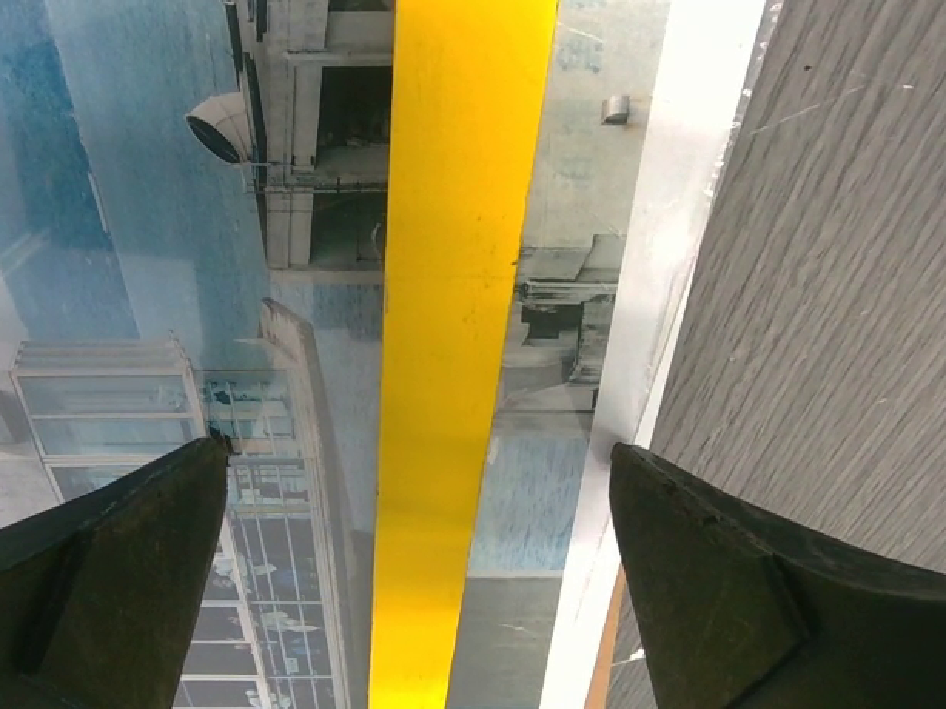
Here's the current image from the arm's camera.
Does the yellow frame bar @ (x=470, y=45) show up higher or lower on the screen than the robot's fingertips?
higher
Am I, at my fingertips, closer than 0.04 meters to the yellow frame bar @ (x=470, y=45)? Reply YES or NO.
NO
